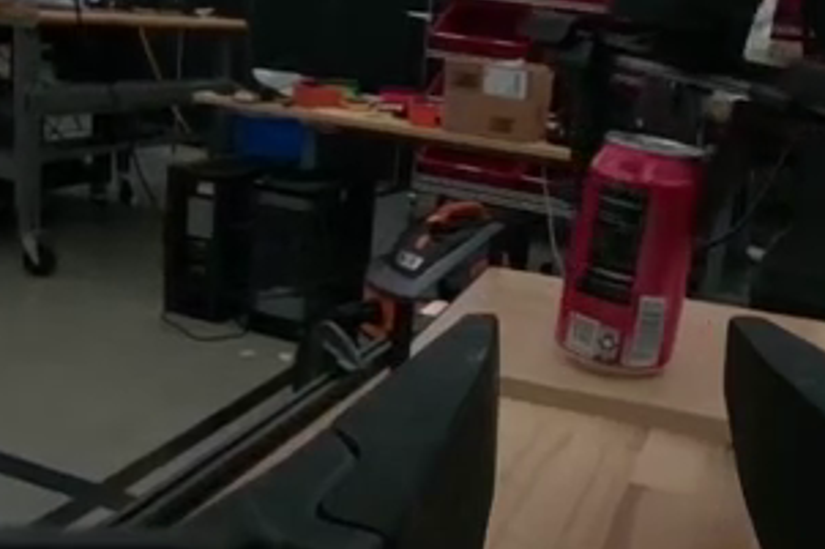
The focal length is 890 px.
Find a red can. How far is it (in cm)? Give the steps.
Position in the image: (626, 271)
Edges: (610, 372), (649, 138)
Span in the image = sqrt((649 - 610)^2 + (372 - 138)^2) = 237 px
Real span ≈ 12.7 cm
Distance from the camera = focal length * real span / span in the image = 890 * 12.7 / 237 = 47.7 cm
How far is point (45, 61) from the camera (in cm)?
352.4
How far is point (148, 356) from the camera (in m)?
2.755
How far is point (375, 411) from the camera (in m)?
0.077
